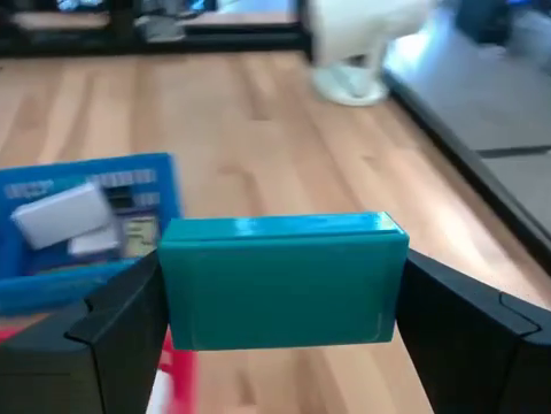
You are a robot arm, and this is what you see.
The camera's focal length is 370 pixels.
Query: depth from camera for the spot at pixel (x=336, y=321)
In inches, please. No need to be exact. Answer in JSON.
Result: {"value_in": 4}
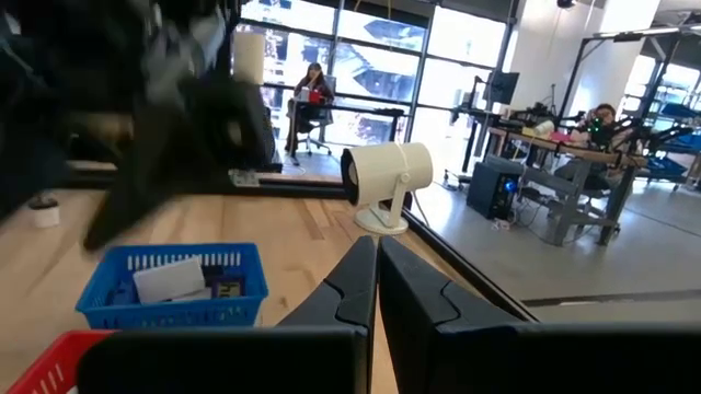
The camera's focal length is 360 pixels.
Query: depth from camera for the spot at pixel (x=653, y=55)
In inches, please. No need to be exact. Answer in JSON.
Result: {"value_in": 135}
